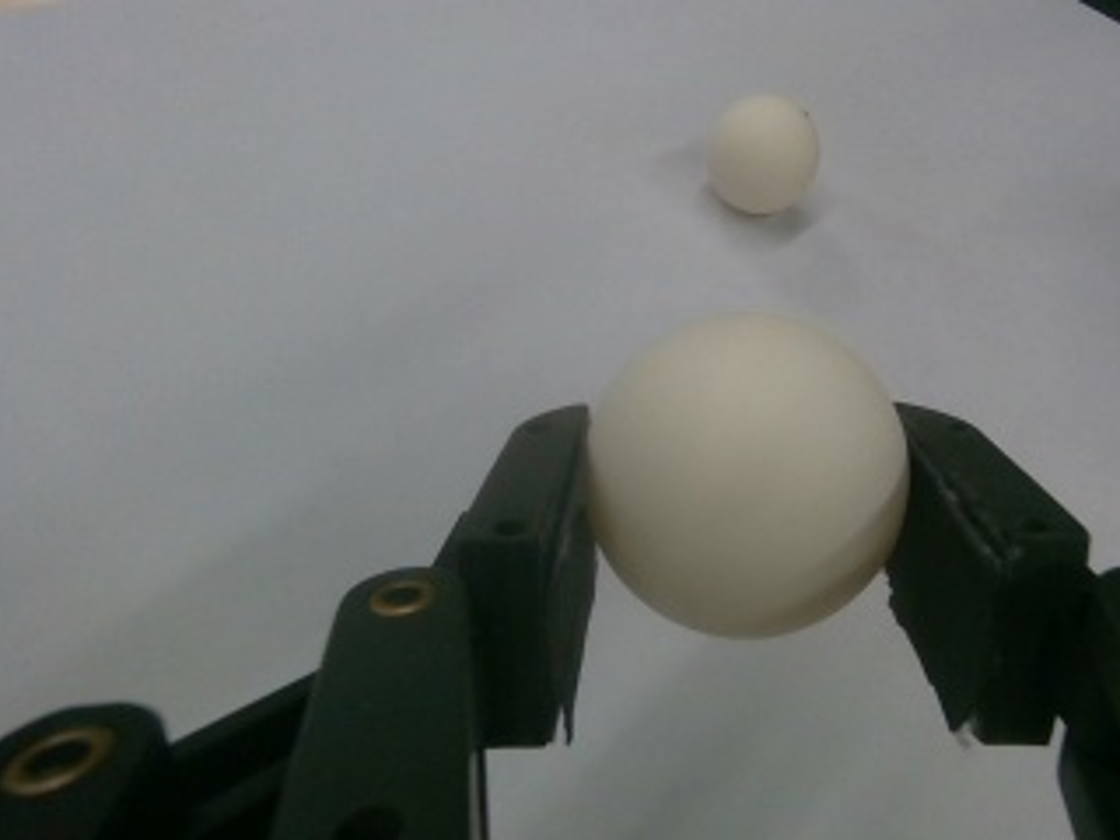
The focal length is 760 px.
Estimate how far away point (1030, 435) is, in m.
0.237
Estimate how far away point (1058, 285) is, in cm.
28.4
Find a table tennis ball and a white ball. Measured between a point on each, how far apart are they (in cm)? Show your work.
Table tennis ball: at (743, 435), depth ≈ 6.9 cm
White ball: at (764, 141), depth ≈ 24.7 cm
Offset across the image ≈ 9.6 cm
Depth offset = 24.7 - 6.9 = 17.8 cm
Straight-line distance = sqrt(offset across the image^2 + depth offset^2) = sqrt(9.6^2 + 17.8^2) = 20.2 cm
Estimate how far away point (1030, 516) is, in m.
0.063
